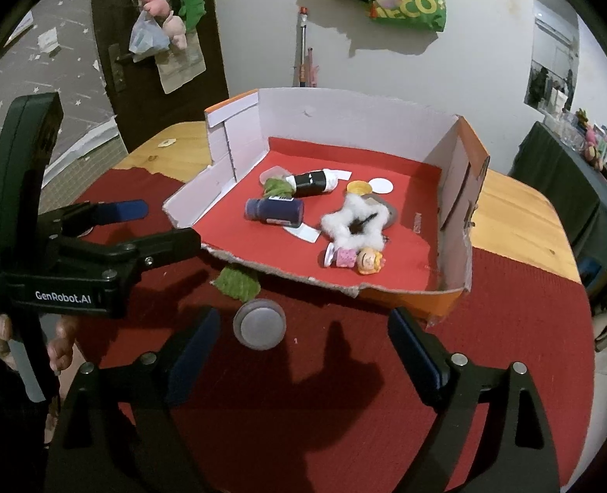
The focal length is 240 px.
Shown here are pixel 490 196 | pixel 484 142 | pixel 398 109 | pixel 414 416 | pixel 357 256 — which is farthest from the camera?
pixel 484 142

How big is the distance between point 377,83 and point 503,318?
140.5 cm

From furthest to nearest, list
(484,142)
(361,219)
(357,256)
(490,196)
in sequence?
(484,142)
(490,196)
(361,219)
(357,256)

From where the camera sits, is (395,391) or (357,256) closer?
(395,391)

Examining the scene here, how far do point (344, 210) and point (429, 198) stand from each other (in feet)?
0.436

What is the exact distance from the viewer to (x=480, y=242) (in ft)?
0.756

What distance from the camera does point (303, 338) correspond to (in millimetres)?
177

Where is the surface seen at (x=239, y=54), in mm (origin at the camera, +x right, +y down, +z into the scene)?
(-450, -1360, 1249)

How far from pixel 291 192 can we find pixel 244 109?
14.6cm

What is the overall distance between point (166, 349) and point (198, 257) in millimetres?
175

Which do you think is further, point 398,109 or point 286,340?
point 398,109

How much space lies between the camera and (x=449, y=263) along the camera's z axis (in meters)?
0.181

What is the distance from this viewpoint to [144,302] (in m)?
0.202

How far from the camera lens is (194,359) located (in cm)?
7.9

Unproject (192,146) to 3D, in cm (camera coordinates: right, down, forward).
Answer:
(-23.6, -21.3, 44.1)

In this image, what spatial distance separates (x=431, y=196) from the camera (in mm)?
273

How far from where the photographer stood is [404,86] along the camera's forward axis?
1.051 m

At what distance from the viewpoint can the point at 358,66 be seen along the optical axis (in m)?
1.080

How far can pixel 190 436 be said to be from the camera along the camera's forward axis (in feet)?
0.405

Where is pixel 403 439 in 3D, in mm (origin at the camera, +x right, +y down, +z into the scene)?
(71, 137, 118)

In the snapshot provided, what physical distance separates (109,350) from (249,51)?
5.898ft

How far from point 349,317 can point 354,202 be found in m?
0.106

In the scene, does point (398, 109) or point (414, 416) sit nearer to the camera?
point (414, 416)
